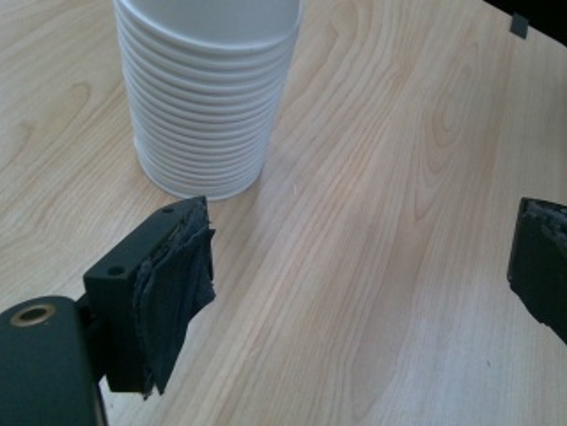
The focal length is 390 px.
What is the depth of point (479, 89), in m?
0.352
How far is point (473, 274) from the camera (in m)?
0.242
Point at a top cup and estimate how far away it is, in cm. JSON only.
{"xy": [224, 23], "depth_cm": 12.9}
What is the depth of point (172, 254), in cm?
8.1
